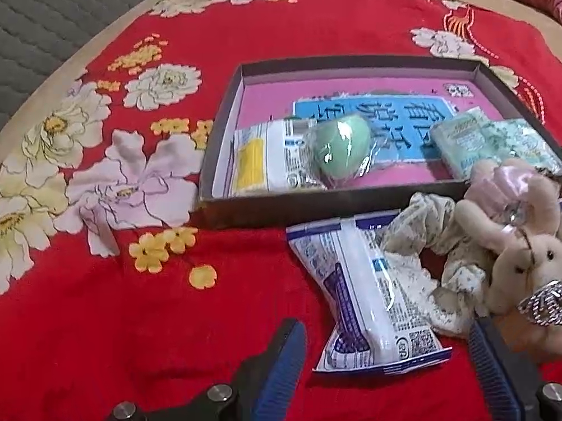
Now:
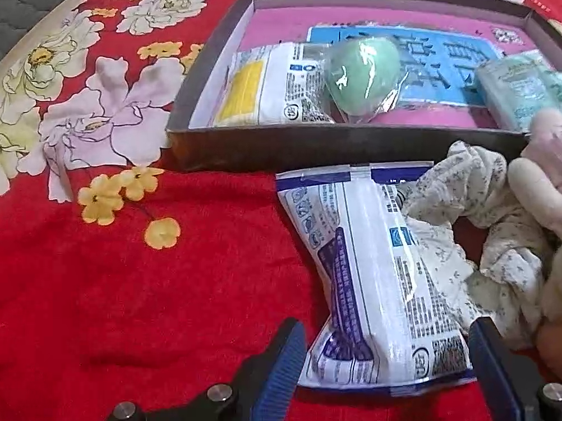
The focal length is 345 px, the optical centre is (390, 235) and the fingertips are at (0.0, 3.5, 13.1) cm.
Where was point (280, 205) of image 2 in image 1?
[291, 250]
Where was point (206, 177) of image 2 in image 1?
[231, 233]
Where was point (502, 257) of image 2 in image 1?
[456, 273]
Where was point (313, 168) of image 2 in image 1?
[313, 222]
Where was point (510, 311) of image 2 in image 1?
[466, 311]
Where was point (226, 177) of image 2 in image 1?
[248, 233]
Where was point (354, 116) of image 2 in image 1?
[339, 180]
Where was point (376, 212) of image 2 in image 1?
[362, 249]
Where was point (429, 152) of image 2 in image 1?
[396, 202]
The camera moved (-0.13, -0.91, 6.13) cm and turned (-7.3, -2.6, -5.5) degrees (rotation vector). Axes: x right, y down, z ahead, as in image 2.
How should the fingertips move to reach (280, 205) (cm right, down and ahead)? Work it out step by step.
In image 1: (291, 250)
Lens distortion: small
Without the rotation = (291, 250) rotated by (7.3, 2.6, 5.5) degrees = (308, 197)
Disparity in x = 308 - 280 = 28 px
Pixels from centre = 308 - 390 = -82 px
Depth = (focal length × move right - pixels from centre × move ahead) / disparity = (345 × (-0.13) - (-82) × 6.13) / 28 = (-44.85 - (-502.66)) / 28 = 457.81 / 28 = 16.4 cm
Right of the camera ≈ -5.4 cm
Down from the camera ≈ -1.5 cm
From the fingertips = (right, down, depth) - fingertips = (-5.4, -1.5, 16.4) - (0.0, 3.5, 13.1) = (-5.4, -5.0, 3.3) cm
Would the fingertips close on that exact spot? no
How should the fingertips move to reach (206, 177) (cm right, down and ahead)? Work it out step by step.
In image 1: (231, 233)
Lens distortion: too large to triangulate
Depth ≈ 15.3 cm
Right of the camera ≈ -9.2 cm
Down from the camera ≈ -2.9 cm
From the fingertips = (right, down, depth) - fingertips = (-9.2, -2.9, 15.3) - (0.0, 3.5, 13.1) = (-9.2, -6.4, 2.2) cm
Would the fingertips close on that exact spot? no
